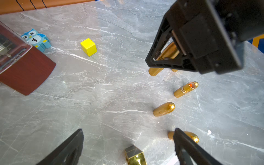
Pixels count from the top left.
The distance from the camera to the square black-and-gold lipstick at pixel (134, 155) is 5 inches.
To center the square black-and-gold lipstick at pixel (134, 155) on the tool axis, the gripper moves 0 inches right and 3 inches down.
